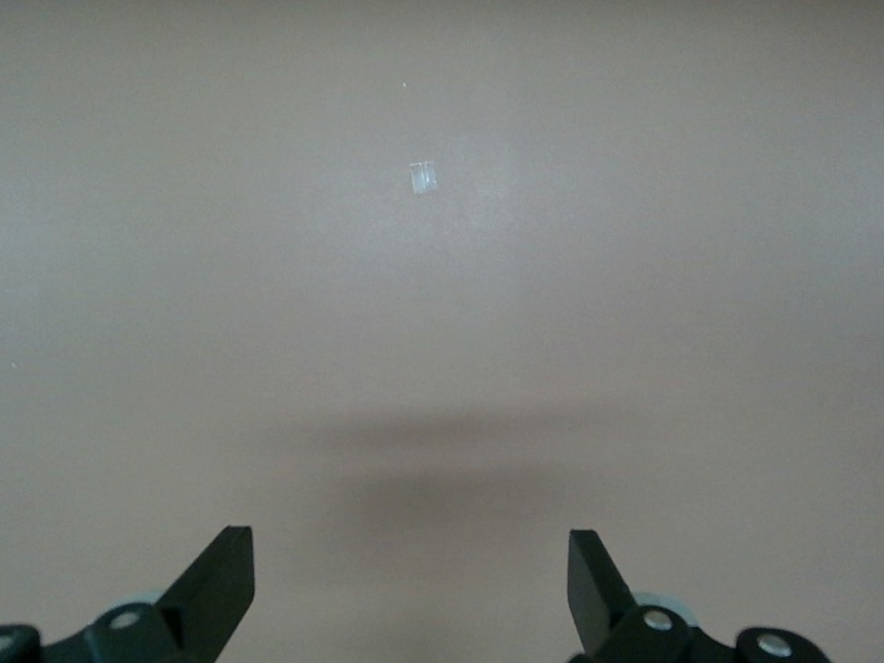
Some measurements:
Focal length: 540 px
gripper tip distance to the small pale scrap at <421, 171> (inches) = 17.1
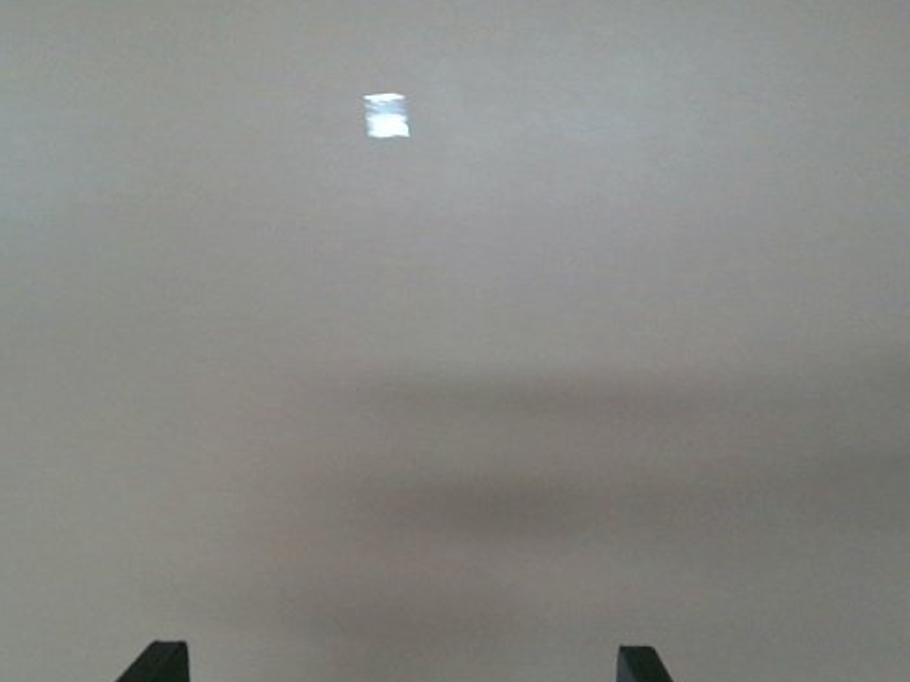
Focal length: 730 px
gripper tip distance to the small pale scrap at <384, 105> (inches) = 17.6
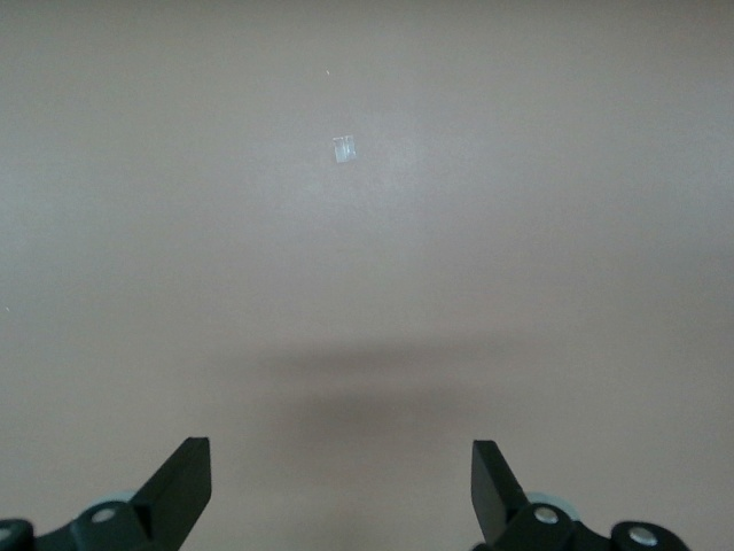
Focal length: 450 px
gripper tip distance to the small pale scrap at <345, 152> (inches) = 16.9
